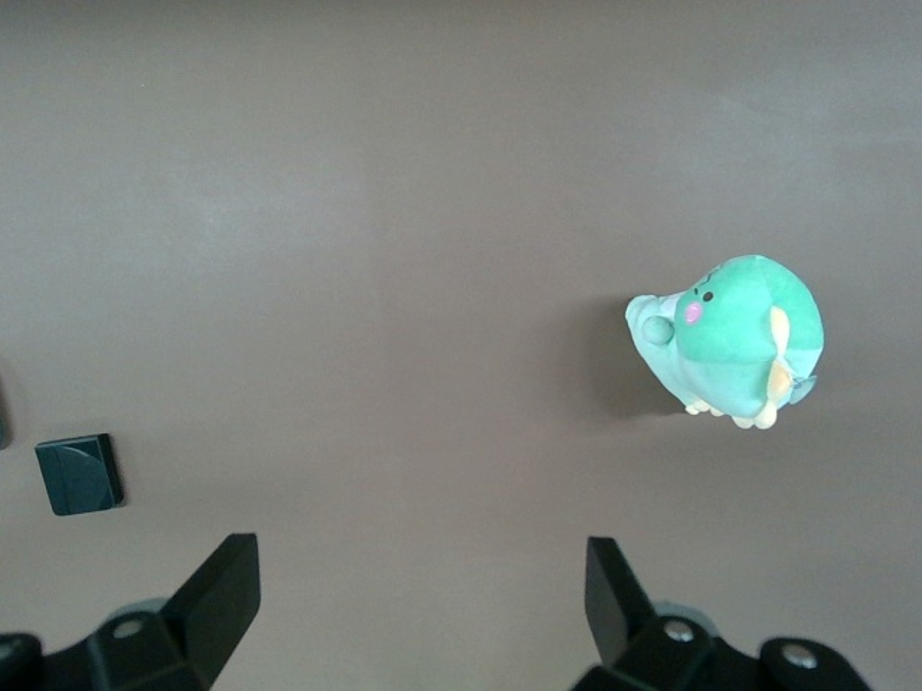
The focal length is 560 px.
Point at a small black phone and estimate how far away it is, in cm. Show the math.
Position in the image: (79, 472)
Opposite edges: (71, 438), (88, 511)
Apparent size = √((88 - 71)² + (511 - 438)²) = 75 px
True size ≈ 8.4 cm
Depth = focal length × true size / apparent size = 560 × 8.4 / 75 = 62.7 cm
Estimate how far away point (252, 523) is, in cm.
62.5
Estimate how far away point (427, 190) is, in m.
0.565
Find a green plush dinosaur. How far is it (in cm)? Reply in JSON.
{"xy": [728, 339], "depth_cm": 40.7}
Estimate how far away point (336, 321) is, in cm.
58.7
